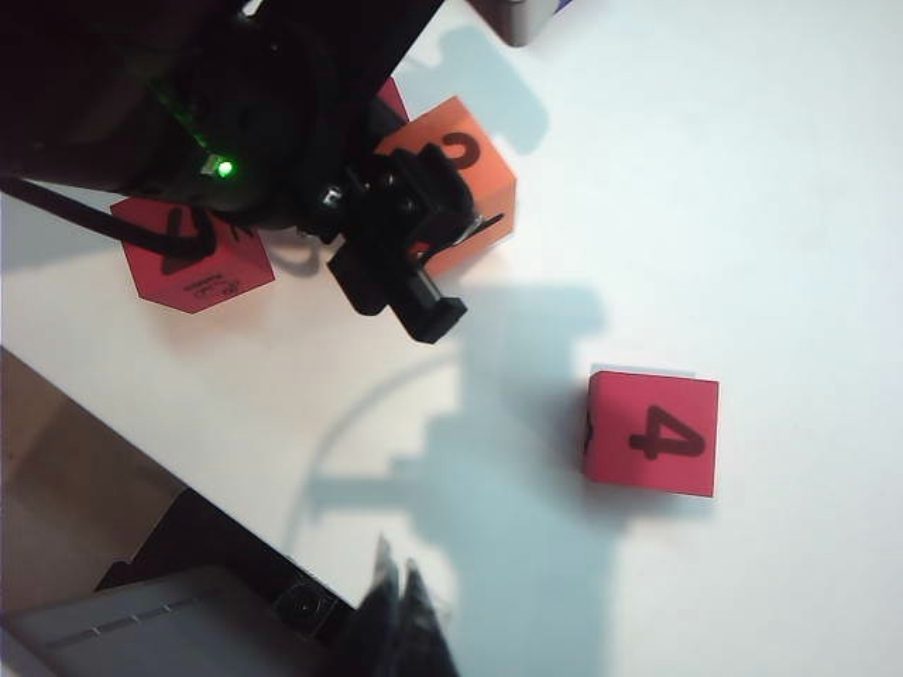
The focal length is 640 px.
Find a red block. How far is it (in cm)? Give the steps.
Position in the image: (653, 423)
Endpoints: (589, 427), (715, 438)
Span in the image = √((715 − 589)² + (438 − 427)²) = 126 px
Physical span ≈ 5.3 cm
Distance = focal length × physical span ÷ span in the image = 640 × 5.3 ÷ 126 = 26.9 cm
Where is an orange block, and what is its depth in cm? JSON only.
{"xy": [449, 126], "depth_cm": 28.5}
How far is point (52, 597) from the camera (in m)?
1.113
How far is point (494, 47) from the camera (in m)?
0.363
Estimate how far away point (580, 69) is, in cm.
35.6
